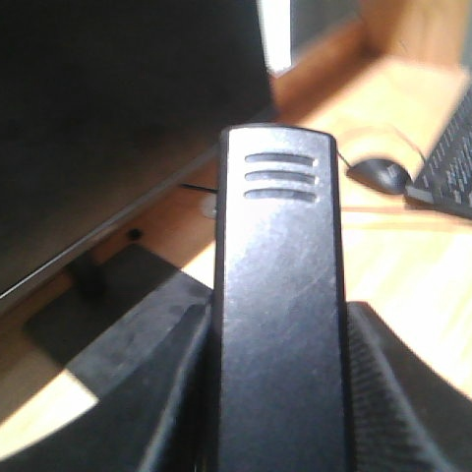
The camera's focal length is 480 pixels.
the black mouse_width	5.1 cm
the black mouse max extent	8.2 cm
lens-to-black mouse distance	70.7 cm
